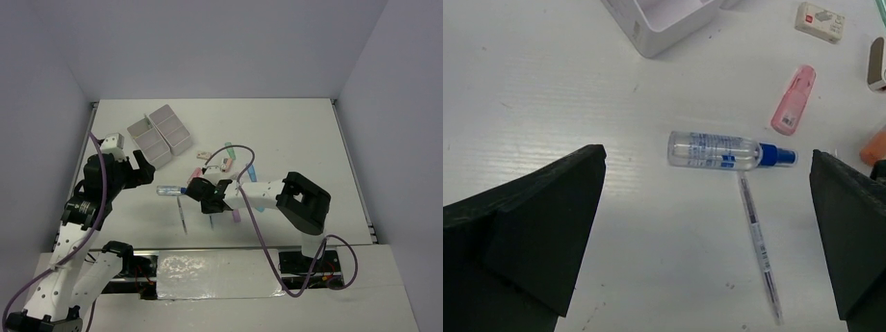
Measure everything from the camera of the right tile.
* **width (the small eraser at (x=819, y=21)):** 3.4 cm.
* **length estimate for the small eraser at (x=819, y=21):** 5.9 cm.
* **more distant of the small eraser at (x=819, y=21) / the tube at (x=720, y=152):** The small eraser.
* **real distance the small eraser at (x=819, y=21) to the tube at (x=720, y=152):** 19.7 cm.
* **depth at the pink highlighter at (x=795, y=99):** 41.1 cm.
